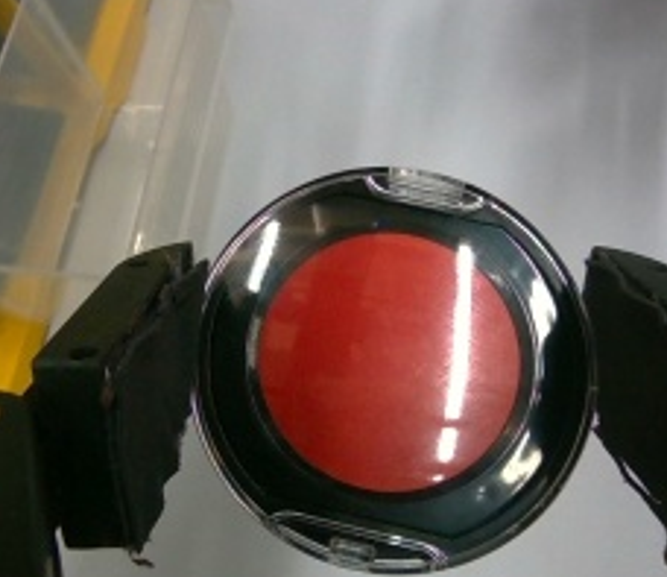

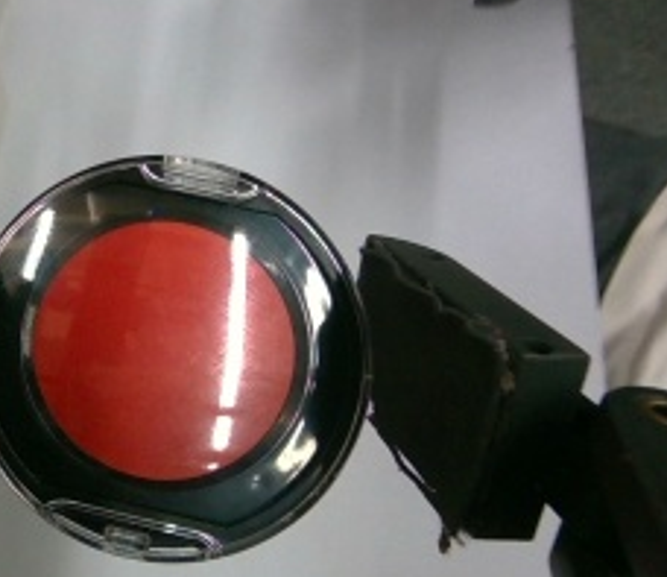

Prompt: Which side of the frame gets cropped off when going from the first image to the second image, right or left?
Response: left

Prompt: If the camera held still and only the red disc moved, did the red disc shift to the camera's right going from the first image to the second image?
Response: no

